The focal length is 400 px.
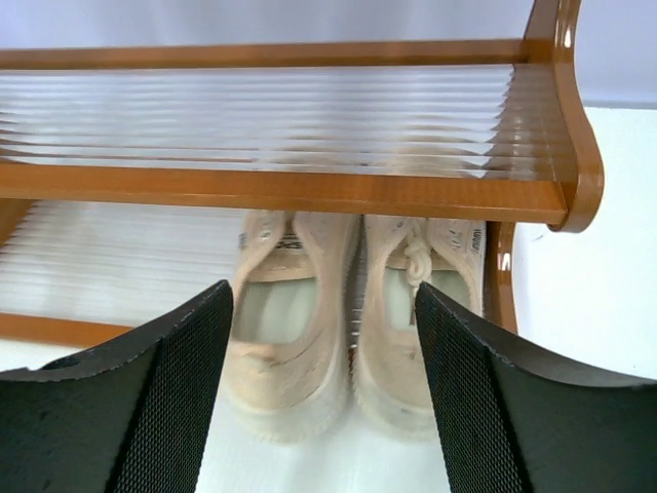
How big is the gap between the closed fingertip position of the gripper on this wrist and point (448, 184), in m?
0.091

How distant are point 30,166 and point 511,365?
27.5 cm

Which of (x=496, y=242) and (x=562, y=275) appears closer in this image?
(x=496, y=242)

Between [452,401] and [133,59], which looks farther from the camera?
[133,59]

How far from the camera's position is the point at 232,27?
1.548 ft

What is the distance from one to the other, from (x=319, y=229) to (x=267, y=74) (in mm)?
130

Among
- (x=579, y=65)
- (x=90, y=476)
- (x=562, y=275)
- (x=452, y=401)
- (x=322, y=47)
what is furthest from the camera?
(x=579, y=65)

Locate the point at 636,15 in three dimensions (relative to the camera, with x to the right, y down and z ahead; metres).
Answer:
(0.308, -0.231, 0.401)

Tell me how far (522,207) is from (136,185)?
7.77 inches

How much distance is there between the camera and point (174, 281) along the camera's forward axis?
0.365 m

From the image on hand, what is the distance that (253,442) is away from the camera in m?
0.278

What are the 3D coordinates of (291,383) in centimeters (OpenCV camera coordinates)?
(-2.1, 7.6, 22.1)

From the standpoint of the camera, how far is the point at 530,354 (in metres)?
0.084

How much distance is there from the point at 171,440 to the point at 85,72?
34.2 centimetres

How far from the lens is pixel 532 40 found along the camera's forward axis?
244 mm

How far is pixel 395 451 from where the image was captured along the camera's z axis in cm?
26.6

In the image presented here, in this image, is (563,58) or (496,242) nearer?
(563,58)

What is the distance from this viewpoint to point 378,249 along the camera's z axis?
0.830 ft

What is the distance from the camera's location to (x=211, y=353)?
0.125m

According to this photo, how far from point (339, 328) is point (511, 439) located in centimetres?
18.1

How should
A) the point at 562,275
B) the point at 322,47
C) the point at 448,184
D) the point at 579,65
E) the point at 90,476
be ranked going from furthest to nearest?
the point at 579,65
the point at 562,275
the point at 322,47
the point at 448,184
the point at 90,476

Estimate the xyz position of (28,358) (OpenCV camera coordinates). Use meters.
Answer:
(-0.253, 0.095, 0.333)

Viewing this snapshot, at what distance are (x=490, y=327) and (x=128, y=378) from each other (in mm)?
84

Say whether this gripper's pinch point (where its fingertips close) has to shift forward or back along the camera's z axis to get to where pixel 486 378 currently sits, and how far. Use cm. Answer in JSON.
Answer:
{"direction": "back", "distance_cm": 6.3}

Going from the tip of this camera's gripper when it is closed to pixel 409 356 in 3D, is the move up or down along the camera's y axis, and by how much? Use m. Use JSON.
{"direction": "down", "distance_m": 0.040}

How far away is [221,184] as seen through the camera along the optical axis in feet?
0.693

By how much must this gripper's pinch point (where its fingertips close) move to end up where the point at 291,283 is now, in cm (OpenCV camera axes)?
(-2.3, 0.7, 11.7)
